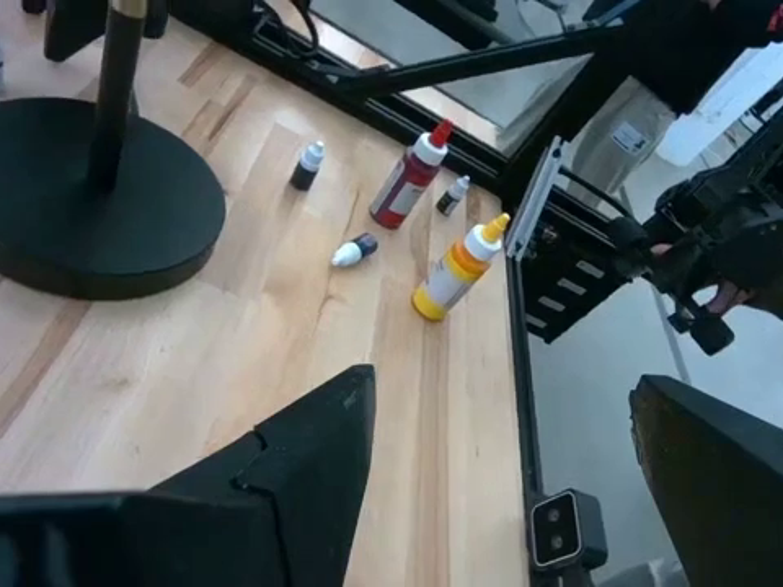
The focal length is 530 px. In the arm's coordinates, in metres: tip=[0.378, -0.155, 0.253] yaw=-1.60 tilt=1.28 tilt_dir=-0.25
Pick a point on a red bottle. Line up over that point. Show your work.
Red bottle: at (410, 176)
Going straight down, the gripper lands: below the image
Error right in the image ≈ 0.037 m
Error up in the image ≈ 0.355 m
Image right, in the arm's axes = (cos(yaw), sin(yaw)) = (cos(-1.60), sin(-1.60)) = (-0.029, -1.000)
Image up, in the arm's axes = (-sin(yaw), cos(yaw)) = (1.000, -0.029)
Move = error right × image right + error up × image up = 0.037 × (-0.029, -1.000) + 0.355 × (1.000, -0.029) = (0.354, -0.047) m
New position = tip + move = (0.378, -0.155) + (0.354, -0.047) = (0.732, -0.202) m
Distance to move = √(0.354² + (-0.047)²) = 0.357 m
Lined up before the move (within 0.02 m)? 0.357 ≥ 0.02, so no
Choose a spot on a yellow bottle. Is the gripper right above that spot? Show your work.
Yellow bottle: at (457, 271)
Going straight down, the gripper lands: below the image
Error right in the image ≈ 0.093 m
Error up in the image ≈ 0.269 m
Image right, in the arm's axes = (cos(yaw), sin(yaw)) = (cos(-1.60), sin(-1.60)) = (-0.029, -1.000)
Image up, in the arm's axes = (-sin(yaw), cos(yaw)) = (1.000, -0.029)
Move = error right × image right + error up × image up = 0.093 × (-0.029, -1.000) + 0.269 × (1.000, -0.029) = (0.266, -0.101) m
New position = tip + move = (0.378, -0.155) + (0.266, -0.101) = (0.644, -0.256) m
Distance to move = √(0.266² + (-0.101)²) = 0.285 m
Lined up (within 0.02 m)? 0.285 ≥ 0.02, so no
